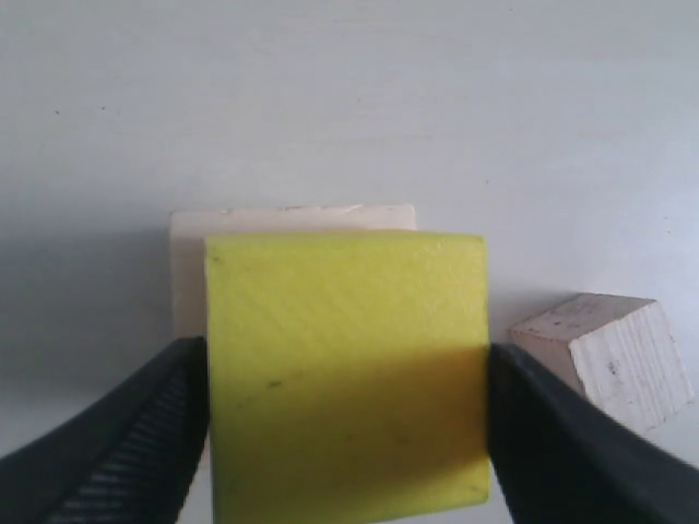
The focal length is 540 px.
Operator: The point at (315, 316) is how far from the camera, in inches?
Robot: 4.0
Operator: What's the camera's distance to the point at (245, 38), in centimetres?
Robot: 25.1
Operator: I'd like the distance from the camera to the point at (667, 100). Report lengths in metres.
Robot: 0.298
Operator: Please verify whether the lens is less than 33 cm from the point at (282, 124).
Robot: yes
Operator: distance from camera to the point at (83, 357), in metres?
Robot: 0.232
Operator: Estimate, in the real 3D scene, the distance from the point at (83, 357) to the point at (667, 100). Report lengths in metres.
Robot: 0.321
